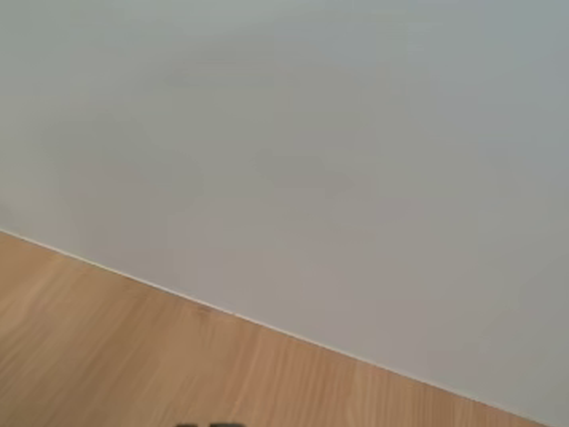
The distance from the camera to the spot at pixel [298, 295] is 482mm.
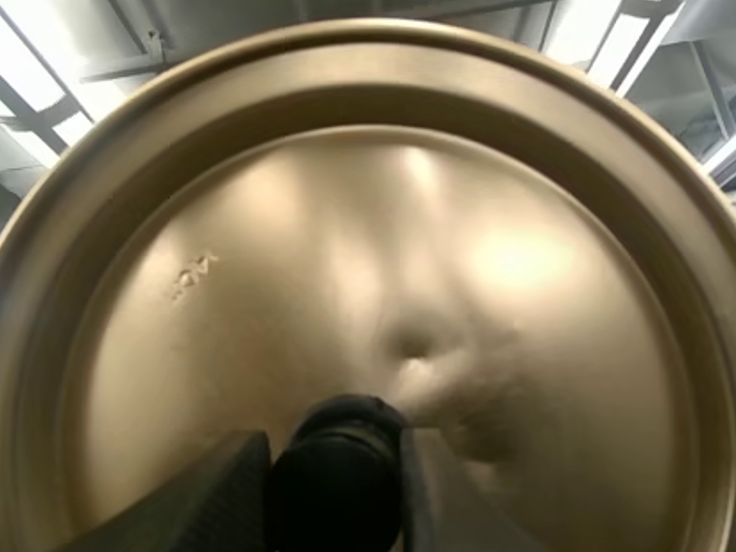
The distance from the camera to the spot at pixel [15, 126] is 2236mm.
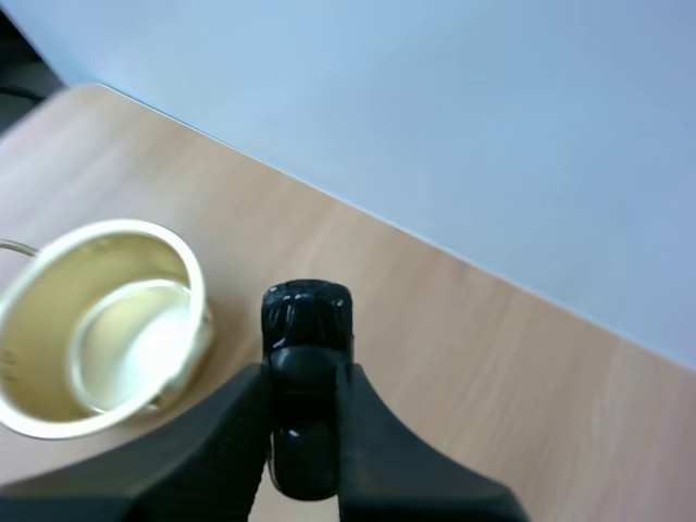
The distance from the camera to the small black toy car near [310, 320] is 114mm.
